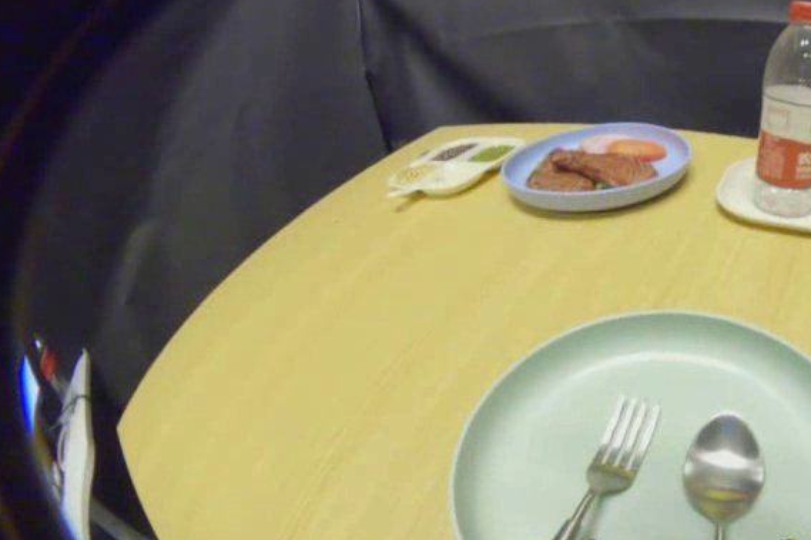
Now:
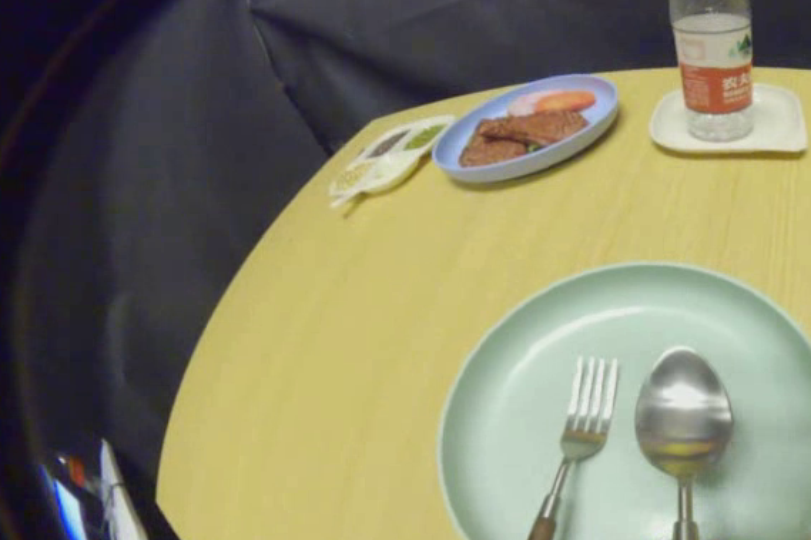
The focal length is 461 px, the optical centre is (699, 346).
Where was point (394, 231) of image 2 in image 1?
[445, 235]
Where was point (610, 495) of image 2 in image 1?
[633, 532]
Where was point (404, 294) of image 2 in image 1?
[443, 297]
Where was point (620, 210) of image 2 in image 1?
[680, 262]
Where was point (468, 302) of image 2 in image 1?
[509, 320]
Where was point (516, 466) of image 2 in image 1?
[536, 483]
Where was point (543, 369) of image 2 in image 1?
[579, 399]
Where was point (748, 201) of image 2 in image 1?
[804, 276]
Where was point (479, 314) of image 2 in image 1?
[519, 333]
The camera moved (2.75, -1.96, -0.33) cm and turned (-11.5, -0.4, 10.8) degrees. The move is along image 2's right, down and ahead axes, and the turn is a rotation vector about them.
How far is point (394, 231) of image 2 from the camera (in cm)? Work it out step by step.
In image 1: (445, 235)
Lens distortion: too large to triangulate
Depth by eye ≈ 34.7 cm
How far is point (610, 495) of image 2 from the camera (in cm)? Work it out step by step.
In image 1: (633, 532)
Lens distortion: too large to triangulate
Depth by eye ≈ 21.2 cm
